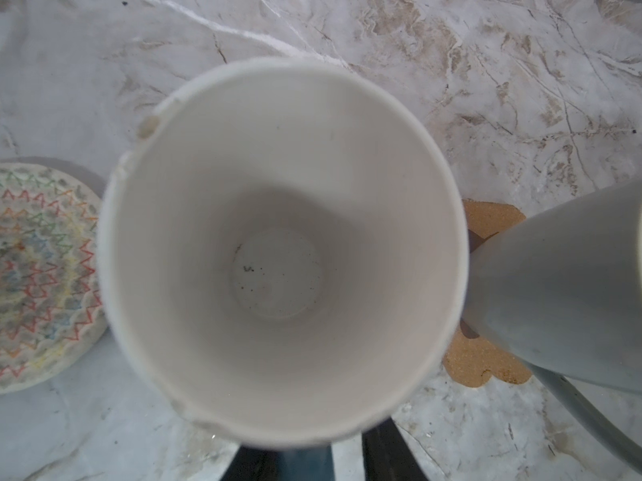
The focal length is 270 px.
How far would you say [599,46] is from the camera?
274 millimetres

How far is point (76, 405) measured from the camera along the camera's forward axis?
0.133 m

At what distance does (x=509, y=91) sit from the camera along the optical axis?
0.237 metres

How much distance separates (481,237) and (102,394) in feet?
0.814

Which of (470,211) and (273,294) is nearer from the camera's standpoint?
(273,294)

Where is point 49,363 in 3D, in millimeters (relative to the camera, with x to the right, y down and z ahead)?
(-132, 56, 128)

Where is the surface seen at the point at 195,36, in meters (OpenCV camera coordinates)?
(-0.084, -0.127, 0.186)

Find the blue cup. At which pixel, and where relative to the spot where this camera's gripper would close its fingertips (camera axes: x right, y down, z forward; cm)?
(275, 249), offset (-2.7, -5.0, 7.1)

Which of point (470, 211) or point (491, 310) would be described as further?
point (470, 211)

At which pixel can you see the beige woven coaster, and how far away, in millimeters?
(12, 283), 133 millimeters

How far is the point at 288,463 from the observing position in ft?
0.208

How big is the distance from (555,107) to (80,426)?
0.401m

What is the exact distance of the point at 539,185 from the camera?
0.225 m

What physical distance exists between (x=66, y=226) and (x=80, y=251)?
0.048ft

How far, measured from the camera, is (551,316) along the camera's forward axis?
0.355 feet

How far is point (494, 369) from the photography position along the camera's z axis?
0.590 feet

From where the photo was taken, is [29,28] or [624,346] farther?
[29,28]

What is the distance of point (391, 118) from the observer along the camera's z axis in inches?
2.86

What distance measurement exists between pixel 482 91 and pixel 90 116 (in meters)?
0.283
